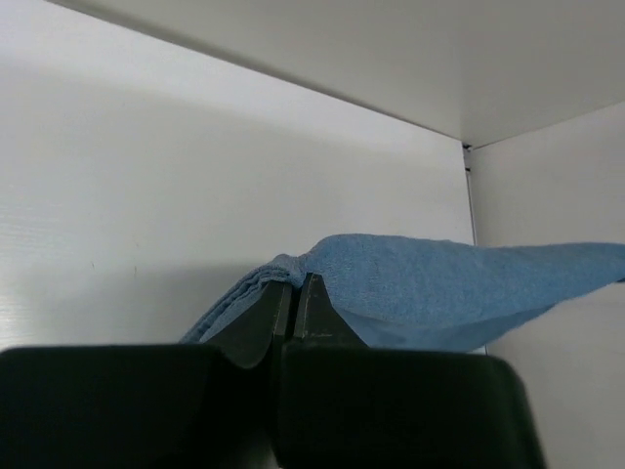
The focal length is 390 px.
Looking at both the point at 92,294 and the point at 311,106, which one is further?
the point at 311,106

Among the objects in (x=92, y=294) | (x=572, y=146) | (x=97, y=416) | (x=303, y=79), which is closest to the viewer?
(x=97, y=416)

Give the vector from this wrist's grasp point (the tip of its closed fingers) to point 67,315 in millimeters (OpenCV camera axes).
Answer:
(-257, 66, 259)

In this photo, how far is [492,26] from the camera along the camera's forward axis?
50.7cm

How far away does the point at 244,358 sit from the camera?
0.07 meters

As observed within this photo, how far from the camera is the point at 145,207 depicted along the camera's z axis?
0.47 metres

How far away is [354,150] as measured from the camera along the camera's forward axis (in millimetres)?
706

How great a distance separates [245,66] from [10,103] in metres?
0.32

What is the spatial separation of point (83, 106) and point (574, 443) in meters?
1.02

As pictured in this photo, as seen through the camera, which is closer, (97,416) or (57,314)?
(97,416)

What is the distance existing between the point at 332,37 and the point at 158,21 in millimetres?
230

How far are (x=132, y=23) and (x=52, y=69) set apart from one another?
122 millimetres

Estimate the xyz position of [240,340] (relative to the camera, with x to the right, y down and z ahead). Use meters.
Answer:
(-0.015, 0.022, 0.083)

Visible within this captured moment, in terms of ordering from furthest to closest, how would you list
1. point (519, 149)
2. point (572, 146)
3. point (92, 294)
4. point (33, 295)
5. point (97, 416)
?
point (519, 149) > point (572, 146) > point (92, 294) > point (33, 295) > point (97, 416)

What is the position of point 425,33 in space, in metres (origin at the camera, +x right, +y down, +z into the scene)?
(0.155, -0.280, 0.522)

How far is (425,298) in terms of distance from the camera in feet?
0.62

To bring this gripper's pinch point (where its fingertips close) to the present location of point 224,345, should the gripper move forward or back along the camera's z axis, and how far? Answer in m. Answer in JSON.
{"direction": "back", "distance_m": 0.071}

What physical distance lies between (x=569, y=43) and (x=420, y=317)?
1.869 ft

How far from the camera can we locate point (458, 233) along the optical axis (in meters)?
0.86

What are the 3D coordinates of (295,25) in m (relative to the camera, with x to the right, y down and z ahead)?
(-0.023, -0.280, 0.503)

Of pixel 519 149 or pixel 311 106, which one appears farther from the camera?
pixel 519 149

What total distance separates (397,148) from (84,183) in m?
0.57

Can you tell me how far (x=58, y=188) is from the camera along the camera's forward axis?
1.380ft

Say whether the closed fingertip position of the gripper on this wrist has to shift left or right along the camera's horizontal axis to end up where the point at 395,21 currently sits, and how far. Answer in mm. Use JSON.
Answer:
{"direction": "right", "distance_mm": 115}

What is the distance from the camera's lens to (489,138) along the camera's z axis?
908mm

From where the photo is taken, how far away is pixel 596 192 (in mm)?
757

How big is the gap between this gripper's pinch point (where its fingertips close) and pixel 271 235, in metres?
0.42
